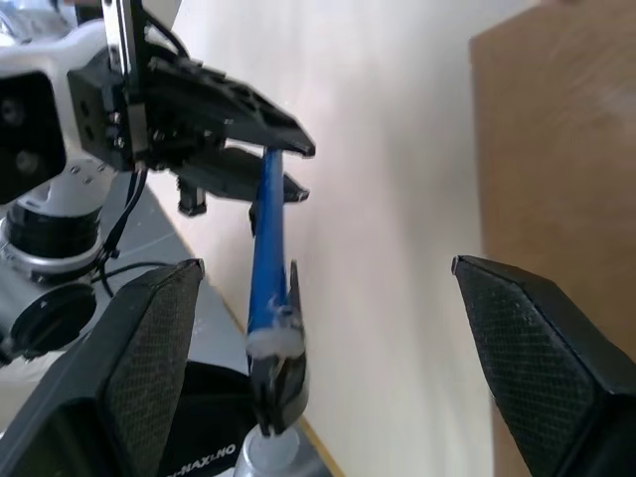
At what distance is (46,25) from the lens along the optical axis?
184 millimetres

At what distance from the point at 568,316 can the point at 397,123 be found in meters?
0.187

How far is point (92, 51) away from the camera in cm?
16.3

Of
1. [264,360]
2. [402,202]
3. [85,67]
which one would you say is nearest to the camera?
[264,360]

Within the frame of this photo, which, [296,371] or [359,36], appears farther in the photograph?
[359,36]

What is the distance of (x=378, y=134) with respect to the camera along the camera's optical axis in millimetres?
245

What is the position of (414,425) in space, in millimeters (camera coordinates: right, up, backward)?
(50, -91, -186)

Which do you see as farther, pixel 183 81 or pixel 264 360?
pixel 183 81

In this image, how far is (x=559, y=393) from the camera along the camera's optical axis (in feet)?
0.202

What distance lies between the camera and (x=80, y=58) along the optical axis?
0.160 meters

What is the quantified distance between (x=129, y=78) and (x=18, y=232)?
0.159 meters

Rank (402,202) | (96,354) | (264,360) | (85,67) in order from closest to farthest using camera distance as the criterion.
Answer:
(96,354)
(264,360)
(85,67)
(402,202)

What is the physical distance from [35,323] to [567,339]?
0.314m

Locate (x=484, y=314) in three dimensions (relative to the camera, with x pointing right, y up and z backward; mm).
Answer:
(39, -17, -86)

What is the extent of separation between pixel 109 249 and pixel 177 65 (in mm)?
185

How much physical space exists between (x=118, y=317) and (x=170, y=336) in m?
0.014

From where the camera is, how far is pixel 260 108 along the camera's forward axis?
0.155m

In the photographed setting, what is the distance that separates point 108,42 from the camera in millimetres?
149

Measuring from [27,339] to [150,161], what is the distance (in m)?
0.193

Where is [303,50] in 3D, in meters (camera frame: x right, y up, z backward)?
(-0.005, 0.158, -0.329)

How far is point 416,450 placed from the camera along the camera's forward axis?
0.600 ft

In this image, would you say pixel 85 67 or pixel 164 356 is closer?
pixel 164 356

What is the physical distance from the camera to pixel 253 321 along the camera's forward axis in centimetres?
9.5
